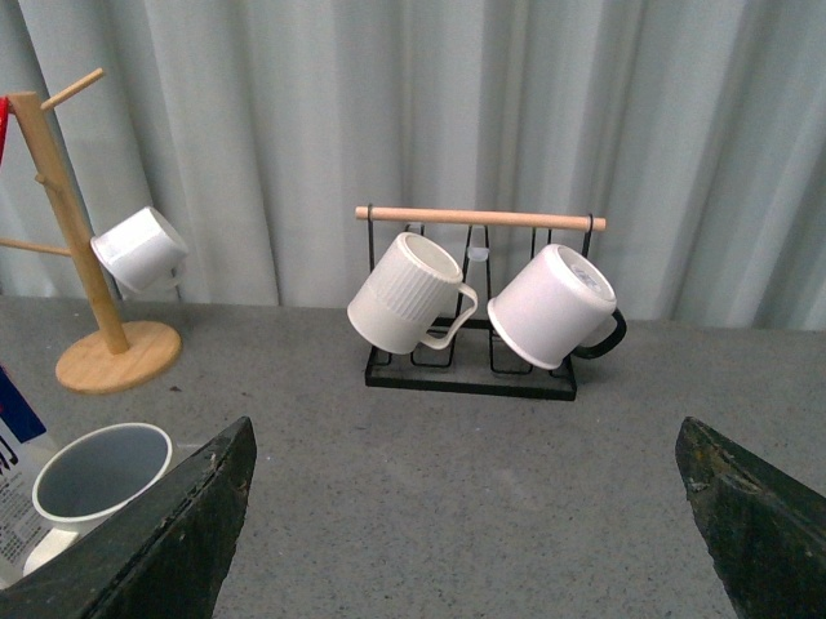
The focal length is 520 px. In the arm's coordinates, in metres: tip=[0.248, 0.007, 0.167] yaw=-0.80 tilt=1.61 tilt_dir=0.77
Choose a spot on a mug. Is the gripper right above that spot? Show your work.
Mug: at (394, 310)
Going straight down, the gripper lands: below the image
Offset right in the image ~ -0.030 m
Offset up in the image ~ 0.355 m
Image right, in the arm's axes = (cos(yaw), sin(yaw)) = (cos(-0.80), sin(-0.80)) = (0.697, -0.717)
Image up, in the arm's axes = (-sin(yaw), cos(yaw)) = (0.717, 0.697)
Move = offset right * image right + offset up * image up = -0.030 * (0.697, -0.717) + 0.355 * (0.717, 0.697) = (0.234, 0.269) m
Goal = tip + move = (0.248, 0.007) + (0.234, 0.269) = (0.482, 0.276) m
Distance to move = sqrt(0.234**2 + 0.269**2) = 0.357 m
Lined up (within 0.02 m)? 0.357 >= 0.02, so no
